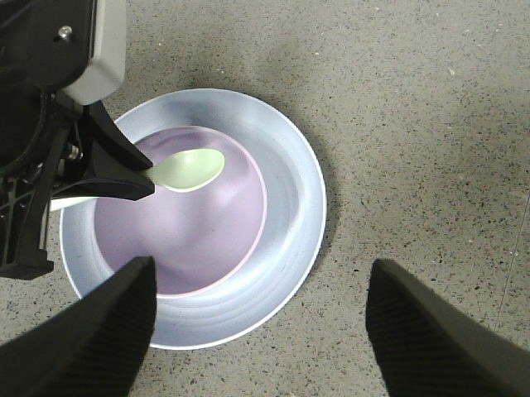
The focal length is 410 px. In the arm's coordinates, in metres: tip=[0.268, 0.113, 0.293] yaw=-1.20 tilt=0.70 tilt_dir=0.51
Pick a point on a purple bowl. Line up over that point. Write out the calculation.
Purple bowl: at (201, 233)
Where the gripper would land: (290, 308)
Error right in the picture ≈ -0.072 m
Error up in the picture ≈ 0.058 m
Picture right, in the arm's axes = (cos(yaw), sin(yaw)) = (cos(-1.20), sin(-1.20)) = (0.362, -0.932)
Picture up, in the arm's axes = (-sin(yaw), cos(yaw)) = (0.932, 0.362)
Move = error right · picture right + error up · picture up = -0.072 · (0.362, -0.932) + 0.058 · (0.932, 0.362) = (0.028, 0.088) m
Goal = tip + move = (0.268, 0.113) + (0.028, 0.088) = (0.296, 0.201) m
Length of the move = √(0.028² + 0.088²) = 0.092 m
Lined up to begin with (within 0.02 m)? 0.092 ≥ 0.02, so no
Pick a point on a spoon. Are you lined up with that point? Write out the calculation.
Spoon: at (186, 171)
Where the gripper would land: (290, 308)
Error right in the picture ≈ -0.070 m
Error up in the picture ≈ 0.090 m
Picture right, in the arm's axes = (cos(yaw), sin(yaw)) = (cos(-1.20), sin(-1.20)) = (0.362, -0.932)
Picture up, in the arm's axes = (-sin(yaw), cos(yaw)) = (0.932, 0.362)
Move = error right · picture right + error up · picture up = -0.070 · (0.362, -0.932) + 0.090 · (0.932, 0.362) = (0.059, 0.098) m
Goal = tip + move = (0.268, 0.113) + (0.059, 0.098) = (0.327, 0.211) m
Length of the move = √(0.059² + 0.098²) = 0.114 m
Lined up (within 0.02 m)? 0.114 ≥ 0.02, so no
